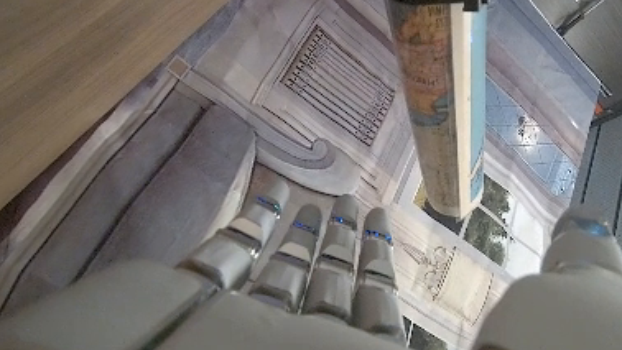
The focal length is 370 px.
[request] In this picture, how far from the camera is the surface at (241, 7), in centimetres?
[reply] 71.1 centimetres
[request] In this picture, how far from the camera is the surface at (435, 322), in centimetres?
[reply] 65.8 centimetres
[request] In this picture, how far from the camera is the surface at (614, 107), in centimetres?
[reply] 179.9 centimetres
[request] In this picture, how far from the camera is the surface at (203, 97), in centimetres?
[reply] 64.7 centimetres
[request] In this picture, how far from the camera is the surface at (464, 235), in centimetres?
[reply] 72.2 centimetres
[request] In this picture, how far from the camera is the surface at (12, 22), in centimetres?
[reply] 35.2 centimetres
